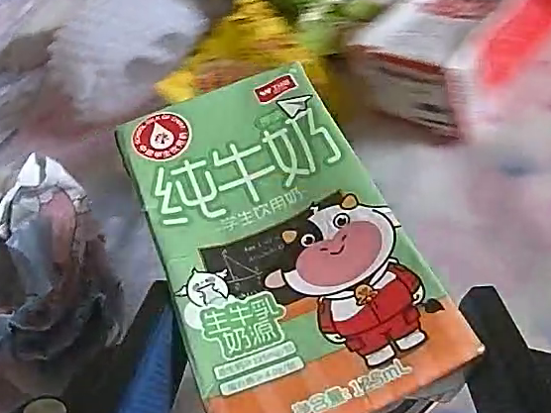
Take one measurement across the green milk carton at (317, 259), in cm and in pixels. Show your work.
Physical size ≈ 4.4 cm
Edge pixels: (175, 310), (402, 229)
Size in pixels = √((402 - 175)² + (310 - 229)²) = 241 px
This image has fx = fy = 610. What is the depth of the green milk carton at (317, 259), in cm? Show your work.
Distance = focal length · physical size / size in pixels = 610 · 4.4 / 241 = 11.1 cm
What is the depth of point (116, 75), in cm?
27.4
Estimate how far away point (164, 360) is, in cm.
9.5
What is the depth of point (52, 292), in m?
0.161
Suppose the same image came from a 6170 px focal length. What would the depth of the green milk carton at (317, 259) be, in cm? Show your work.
Distance = focal length · physical size / size in pixels = 6170 · 4.4 / 241 = 112.6 cm
